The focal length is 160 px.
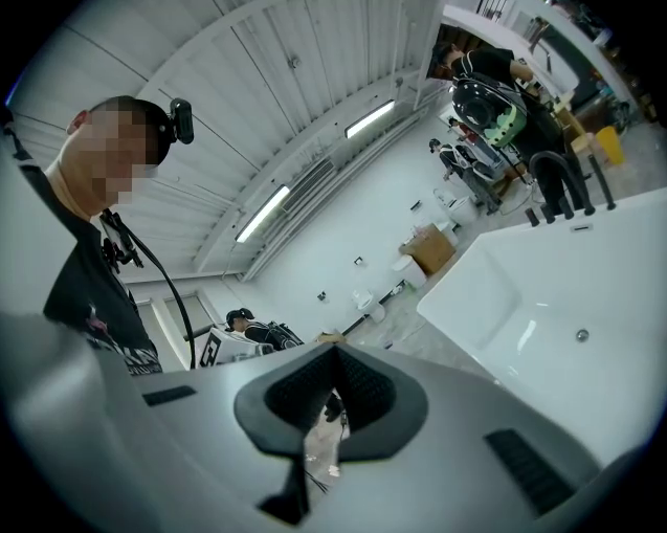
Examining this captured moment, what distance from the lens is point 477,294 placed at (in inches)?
31.12

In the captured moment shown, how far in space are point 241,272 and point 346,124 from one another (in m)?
3.511

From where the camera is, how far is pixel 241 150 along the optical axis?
1383 mm

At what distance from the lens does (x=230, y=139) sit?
119.0 cm

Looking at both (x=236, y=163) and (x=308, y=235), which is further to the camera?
(x=308, y=235)

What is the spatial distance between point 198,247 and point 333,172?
8.698 feet

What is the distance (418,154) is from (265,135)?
10.767 ft

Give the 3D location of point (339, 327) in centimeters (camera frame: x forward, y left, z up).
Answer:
(331.5, -13.6, -131.9)

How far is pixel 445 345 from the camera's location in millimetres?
1099

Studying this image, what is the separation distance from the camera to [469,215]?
241.6cm

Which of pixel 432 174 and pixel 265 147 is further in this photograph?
pixel 432 174

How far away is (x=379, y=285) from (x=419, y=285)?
0.899 metres

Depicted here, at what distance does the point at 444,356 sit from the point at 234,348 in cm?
143.7

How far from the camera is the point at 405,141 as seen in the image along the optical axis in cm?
296.2

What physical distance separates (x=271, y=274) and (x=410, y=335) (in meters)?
3.081

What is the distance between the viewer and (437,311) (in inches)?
32.51

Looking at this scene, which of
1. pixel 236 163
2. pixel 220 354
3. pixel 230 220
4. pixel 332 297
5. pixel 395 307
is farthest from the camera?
pixel 332 297

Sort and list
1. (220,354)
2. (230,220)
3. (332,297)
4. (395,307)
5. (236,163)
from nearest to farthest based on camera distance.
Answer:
(220,354) < (236,163) < (230,220) < (395,307) < (332,297)

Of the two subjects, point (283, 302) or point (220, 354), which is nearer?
point (220, 354)

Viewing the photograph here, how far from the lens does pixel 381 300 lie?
315.8cm

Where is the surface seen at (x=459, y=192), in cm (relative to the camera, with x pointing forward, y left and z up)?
(278.2, -279.1, 164.4)

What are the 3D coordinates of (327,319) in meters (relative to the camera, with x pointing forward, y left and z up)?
(3.362, 0.137, -1.167)

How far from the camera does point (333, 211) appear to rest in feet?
10.810
